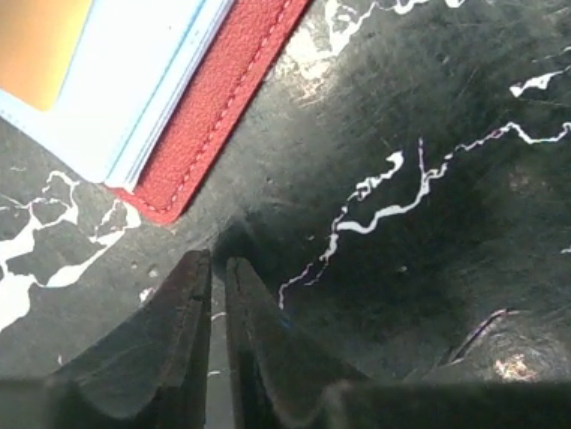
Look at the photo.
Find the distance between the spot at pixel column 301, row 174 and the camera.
14.4 cm.
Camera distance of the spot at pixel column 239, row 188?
14.9 cm.
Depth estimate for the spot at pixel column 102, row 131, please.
14.0 cm.
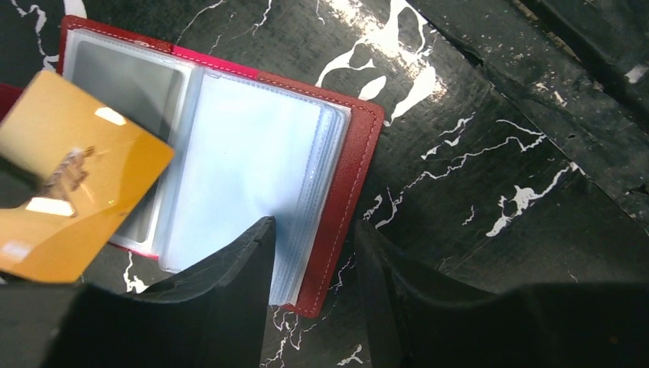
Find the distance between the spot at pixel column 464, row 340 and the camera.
4.8 cm.
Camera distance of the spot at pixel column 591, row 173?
14.6 cm.
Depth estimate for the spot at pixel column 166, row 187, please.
15.8 cm.
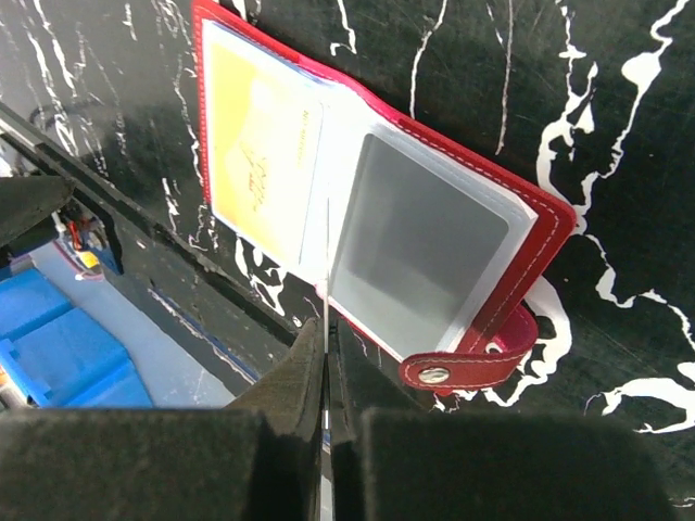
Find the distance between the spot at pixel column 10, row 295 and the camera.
66.9 cm.
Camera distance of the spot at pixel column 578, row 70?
11.2 cm.
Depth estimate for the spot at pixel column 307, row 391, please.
8.6 cm.
